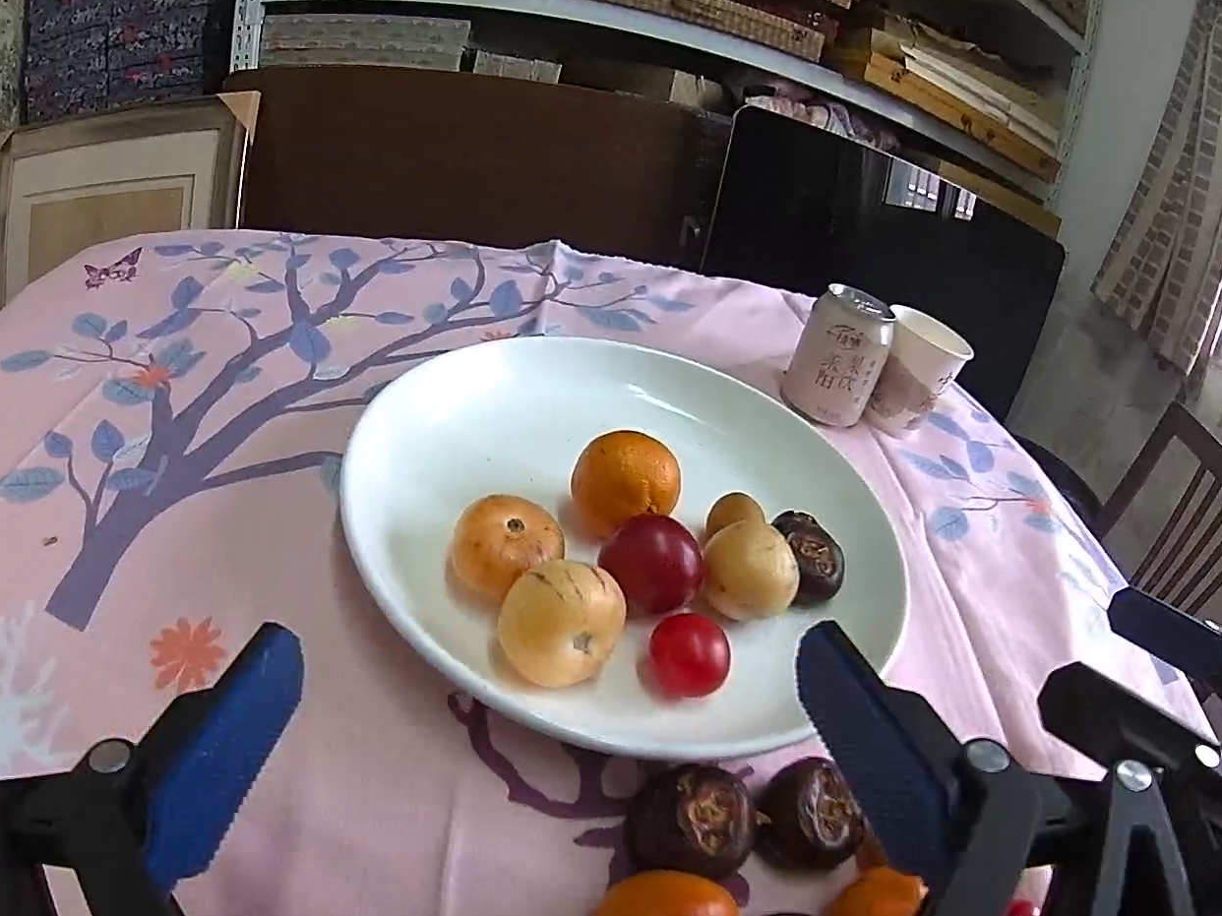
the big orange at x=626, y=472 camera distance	0.240 m
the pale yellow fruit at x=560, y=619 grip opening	0.040 m
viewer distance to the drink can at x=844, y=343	0.364 m
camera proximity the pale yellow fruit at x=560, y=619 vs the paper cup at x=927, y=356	The pale yellow fruit
